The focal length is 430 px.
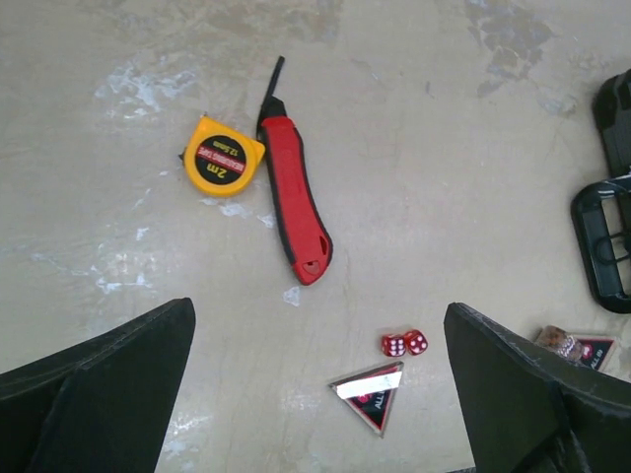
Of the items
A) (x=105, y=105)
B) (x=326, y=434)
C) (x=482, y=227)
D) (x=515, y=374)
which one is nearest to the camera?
(x=515, y=374)

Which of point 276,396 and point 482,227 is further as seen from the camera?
point 482,227

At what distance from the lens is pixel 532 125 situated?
1.393ft

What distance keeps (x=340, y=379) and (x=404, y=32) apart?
0.331m

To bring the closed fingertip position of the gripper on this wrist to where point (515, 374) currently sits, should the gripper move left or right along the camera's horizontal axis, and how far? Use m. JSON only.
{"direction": "right", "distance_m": 0.041}

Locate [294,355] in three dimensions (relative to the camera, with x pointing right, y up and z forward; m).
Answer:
(-0.018, -0.104, 0.374)

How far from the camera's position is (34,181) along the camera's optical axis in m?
0.340

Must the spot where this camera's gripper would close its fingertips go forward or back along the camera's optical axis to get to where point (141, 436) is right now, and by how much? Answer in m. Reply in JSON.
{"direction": "back", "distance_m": 0.038}

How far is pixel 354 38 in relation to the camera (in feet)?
1.283

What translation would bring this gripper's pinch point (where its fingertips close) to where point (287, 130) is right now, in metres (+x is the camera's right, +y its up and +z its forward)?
(-0.024, 0.114, 0.212)

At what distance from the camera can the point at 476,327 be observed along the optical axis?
11.2 cm

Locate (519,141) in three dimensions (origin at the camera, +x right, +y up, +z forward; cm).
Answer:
(20.8, 9.7, 42.1)

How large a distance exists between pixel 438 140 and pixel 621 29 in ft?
0.866

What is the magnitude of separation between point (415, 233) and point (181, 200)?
210mm

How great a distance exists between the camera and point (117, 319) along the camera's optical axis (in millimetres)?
348

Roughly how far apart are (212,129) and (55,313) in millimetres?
189

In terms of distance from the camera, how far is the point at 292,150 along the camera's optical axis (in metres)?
0.359

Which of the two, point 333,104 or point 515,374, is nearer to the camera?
point 515,374

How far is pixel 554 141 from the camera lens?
42.9 centimetres

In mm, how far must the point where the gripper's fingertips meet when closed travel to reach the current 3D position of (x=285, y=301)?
229

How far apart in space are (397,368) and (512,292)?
14.2 cm

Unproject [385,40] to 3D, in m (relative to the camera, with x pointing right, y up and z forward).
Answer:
(0.066, 0.184, 0.397)

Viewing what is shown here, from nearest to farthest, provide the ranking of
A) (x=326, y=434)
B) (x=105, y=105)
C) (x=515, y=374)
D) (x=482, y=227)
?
(x=515, y=374) < (x=105, y=105) < (x=326, y=434) < (x=482, y=227)

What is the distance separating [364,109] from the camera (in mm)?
391

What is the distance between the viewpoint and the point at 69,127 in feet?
1.133

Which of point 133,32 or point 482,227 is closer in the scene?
point 133,32

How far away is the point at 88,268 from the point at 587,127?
50.0 cm
